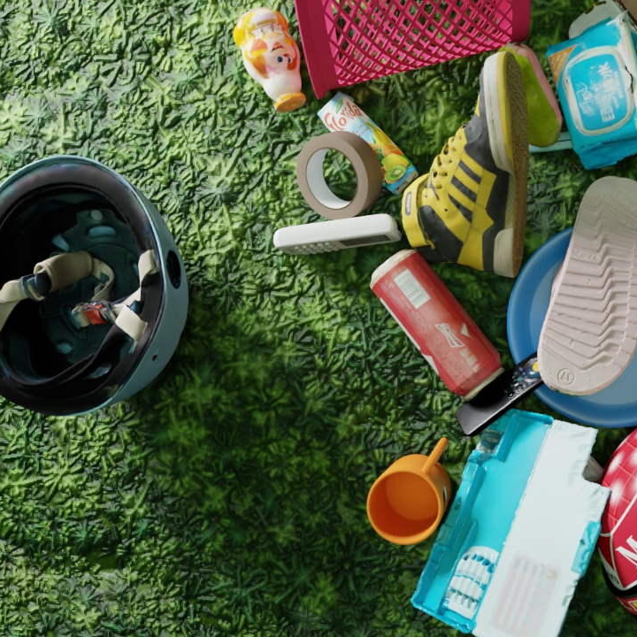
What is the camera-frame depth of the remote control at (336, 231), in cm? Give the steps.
Edge pixels: (273, 244), (398, 227)
Physical size across the view: about 13.9 cm
Size in pixels = sqrt((398 - 273)^2 + (244 - 227)^2) = 126 px
Focal length: about 810 px
Depth = focal length * physical size / size in pixels = 810 * 13.9 / 126 = 89.4 cm
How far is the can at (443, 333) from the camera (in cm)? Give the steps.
Edge pixels: (386, 259), (485, 386)
Physical size across the view: about 17.4 cm
Size in pixels = sqrt((485 - 386)^2 + (386 - 259)^2) = 161 px
Depth = focal length * physical size / size in pixels = 810 * 17.4 / 161 = 87.5 cm
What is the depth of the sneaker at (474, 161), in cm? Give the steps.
Edge pixels: (499, 51), (486, 272)
Physical size across the view: about 22.6 cm
Size in pixels = sqrt((499 - 486)^2 + (272 - 51)^2) = 221 px
Depth = focal length * physical size / size in pixels = 810 * 22.6 / 221 = 82.8 cm
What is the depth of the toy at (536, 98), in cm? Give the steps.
Edge pixels: (518, 43), (550, 146)
Physical size across the view: about 11.3 cm
Size in pixels = sqrt((550 - 518)^2 + (146 - 43)^2) = 108 px
Depth = focal length * physical size / size in pixels = 810 * 11.3 / 108 = 84.8 cm
